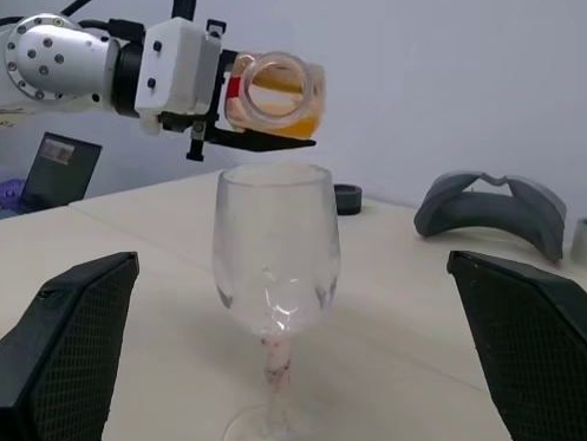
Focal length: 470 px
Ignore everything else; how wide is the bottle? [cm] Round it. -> 6 cm
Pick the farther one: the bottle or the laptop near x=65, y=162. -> The laptop
